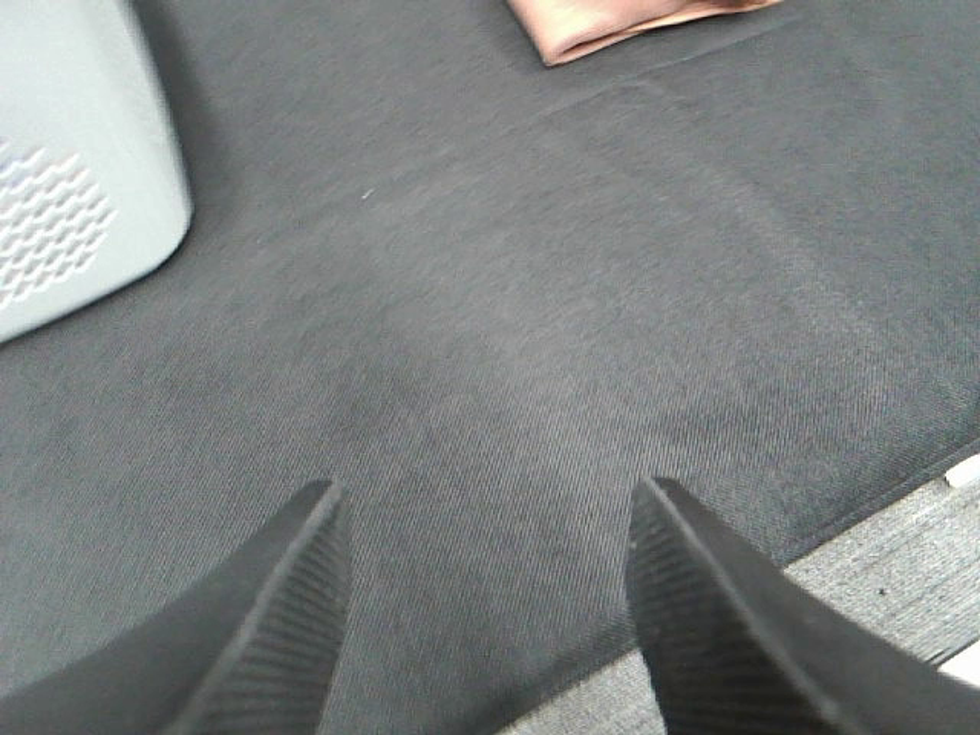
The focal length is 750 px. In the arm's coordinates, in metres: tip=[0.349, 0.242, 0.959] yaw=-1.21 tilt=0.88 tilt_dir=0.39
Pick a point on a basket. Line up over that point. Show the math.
Basket: pixel (75, 170)
Where the gripper would land: (490, 678)
Error right in the image: about -0.185 m
Error up in the image: about 0.200 m
Image right, in the arm's axes = (cos(yaw), sin(yaw)) = (cos(-1.21), sin(-1.21)) = (0.353, -0.936)
Image up, in the arm's axes = (-sin(yaw), cos(yaw)) = (0.936, 0.353)
Move = error right * image right + error up * image up = -0.185 * (0.353, -0.936) + 0.200 * (0.936, 0.353) = (0.122, 0.244) m
Goal = tip + move = (0.349, 0.242) + (0.122, 0.244) = (0.471, 0.486) m
Distance to move = sqrt(0.122^2 + 0.244^2) = 0.273 m
Lined up to begin with (within 0.02 m)? 0.273 >= 0.02, so no
